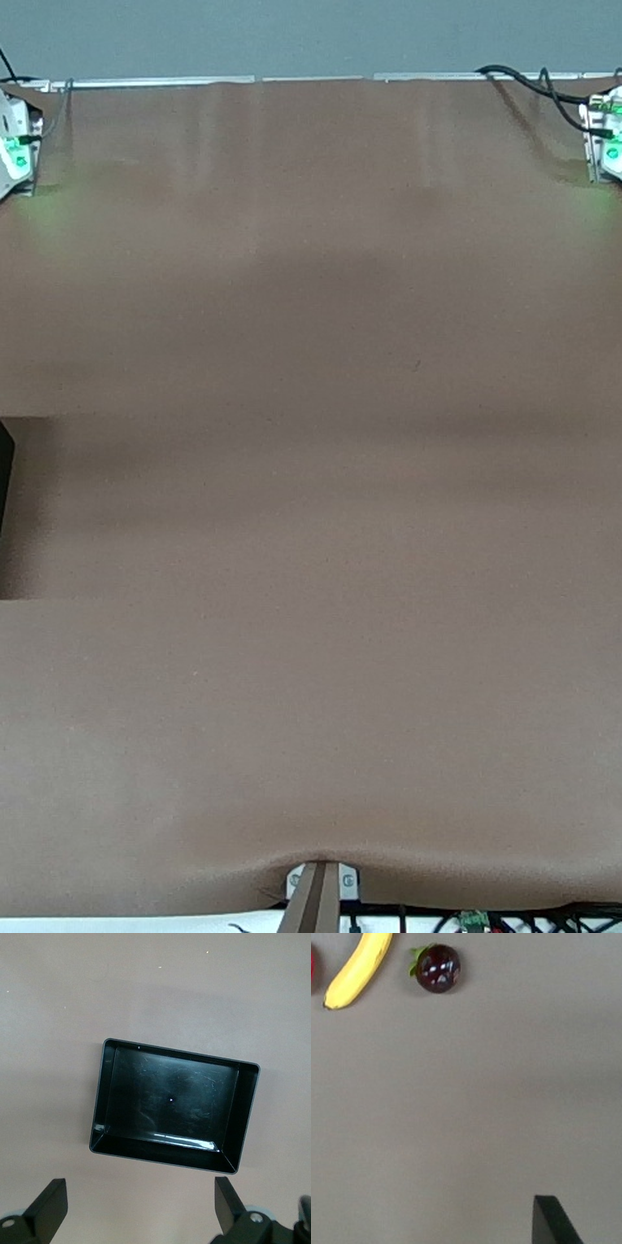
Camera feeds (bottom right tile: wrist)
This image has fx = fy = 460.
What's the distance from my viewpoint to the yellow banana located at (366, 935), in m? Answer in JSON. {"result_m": 0.543}
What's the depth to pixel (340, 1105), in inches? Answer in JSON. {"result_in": 25.1}
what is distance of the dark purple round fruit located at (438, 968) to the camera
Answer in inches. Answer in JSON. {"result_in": 21.5}
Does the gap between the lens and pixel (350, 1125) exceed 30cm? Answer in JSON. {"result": true}
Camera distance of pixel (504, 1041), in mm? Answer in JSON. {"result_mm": 625}
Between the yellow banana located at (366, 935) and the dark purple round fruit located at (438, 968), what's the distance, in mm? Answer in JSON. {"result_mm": 99}
